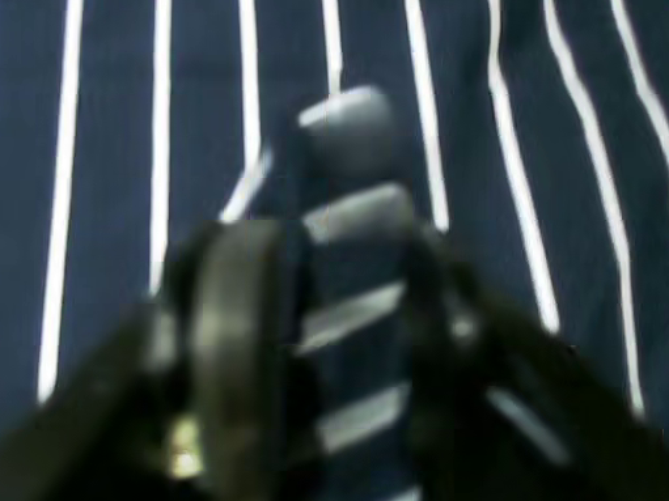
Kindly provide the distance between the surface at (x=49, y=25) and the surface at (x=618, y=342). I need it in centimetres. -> 18.5 cm
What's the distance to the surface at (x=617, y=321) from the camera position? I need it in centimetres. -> 20.2 cm
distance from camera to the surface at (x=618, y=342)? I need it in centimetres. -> 19.9 cm
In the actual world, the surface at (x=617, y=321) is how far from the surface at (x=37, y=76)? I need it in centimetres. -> 17.6 cm
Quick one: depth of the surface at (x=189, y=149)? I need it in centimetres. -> 20.3 cm
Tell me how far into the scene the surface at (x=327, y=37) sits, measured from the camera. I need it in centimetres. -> 22.7 cm
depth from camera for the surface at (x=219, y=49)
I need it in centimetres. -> 21.9 cm
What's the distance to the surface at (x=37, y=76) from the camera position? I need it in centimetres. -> 20.4 cm
